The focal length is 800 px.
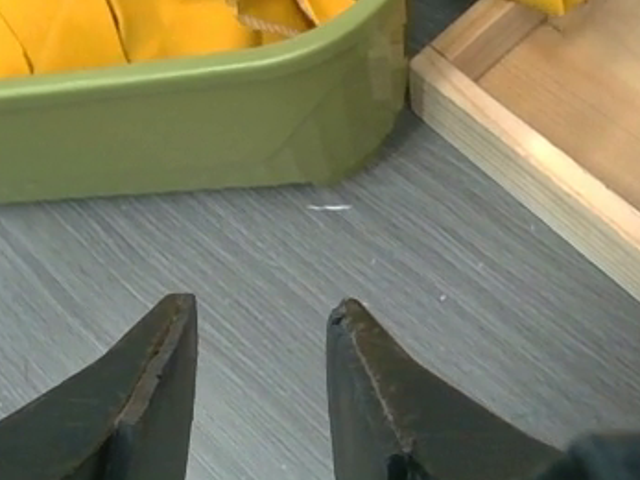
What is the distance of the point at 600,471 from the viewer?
35 millimetres

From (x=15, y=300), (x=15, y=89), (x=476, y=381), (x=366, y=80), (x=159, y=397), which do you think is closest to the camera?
(x=159, y=397)

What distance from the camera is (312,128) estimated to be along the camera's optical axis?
1.289 feet

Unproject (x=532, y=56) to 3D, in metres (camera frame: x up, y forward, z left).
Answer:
(0.109, 0.479, -0.125)

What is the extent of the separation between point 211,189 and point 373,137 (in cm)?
10.8

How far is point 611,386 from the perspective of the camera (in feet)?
1.348

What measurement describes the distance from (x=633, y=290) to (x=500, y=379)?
8.2 cm

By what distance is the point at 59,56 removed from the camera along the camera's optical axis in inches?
16.41

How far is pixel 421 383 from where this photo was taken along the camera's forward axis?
0.330 ft

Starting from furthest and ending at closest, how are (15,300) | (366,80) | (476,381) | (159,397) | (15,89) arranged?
(15,300) > (476,381) > (366,80) > (15,89) > (159,397)

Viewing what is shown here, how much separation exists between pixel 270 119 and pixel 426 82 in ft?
0.352

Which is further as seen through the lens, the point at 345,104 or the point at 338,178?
the point at 338,178

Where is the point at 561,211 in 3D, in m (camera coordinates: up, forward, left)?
(0.015, 0.421, -0.125)

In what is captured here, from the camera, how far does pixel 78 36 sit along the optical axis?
0.414 metres

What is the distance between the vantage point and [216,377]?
44.0 cm

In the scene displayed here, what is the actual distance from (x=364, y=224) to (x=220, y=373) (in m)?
0.117

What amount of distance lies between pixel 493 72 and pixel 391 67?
108 mm

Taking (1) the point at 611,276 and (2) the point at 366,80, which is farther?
(1) the point at 611,276

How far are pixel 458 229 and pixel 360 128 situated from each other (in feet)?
0.278

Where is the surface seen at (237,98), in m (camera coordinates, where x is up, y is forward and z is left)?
(0.062, 0.347, 0.037)

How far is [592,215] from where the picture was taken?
39.8 centimetres

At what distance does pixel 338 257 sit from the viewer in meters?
0.456
